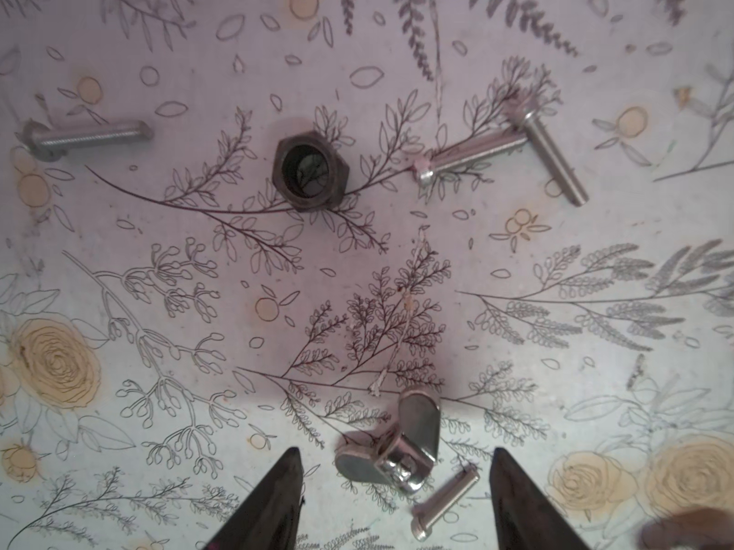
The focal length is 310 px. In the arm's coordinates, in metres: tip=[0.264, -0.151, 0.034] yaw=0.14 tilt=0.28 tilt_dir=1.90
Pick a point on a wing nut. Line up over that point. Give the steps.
Wing nut: at (388, 452)
Where the gripper would land: (403, 411)
Offset right in the picture: about -0.006 m
Offset up in the picture: about -0.014 m
Picture right, in the arm's axes = (cos(yaw), sin(yaw)) = (cos(0.14), sin(0.14)) = (0.990, 0.140)
Picture up, in the arm's axes = (-sin(yaw), cos(yaw)) = (-0.140, 0.990)
Move = offset right * picture right + offset up * picture up = -0.006 * (0.990, 0.140) + (-0.014) * (-0.140, 0.990) = (-0.004, -0.015) m
New position = tip + move = (0.264, -0.151) + (-0.004, -0.015) = (0.260, -0.166) m
Distance to move = sqrt((-0.004)^2 + (-0.015)^2) = 0.016 m
Lined up already (within 0.02 m)? 0.016 < 0.02, so yes
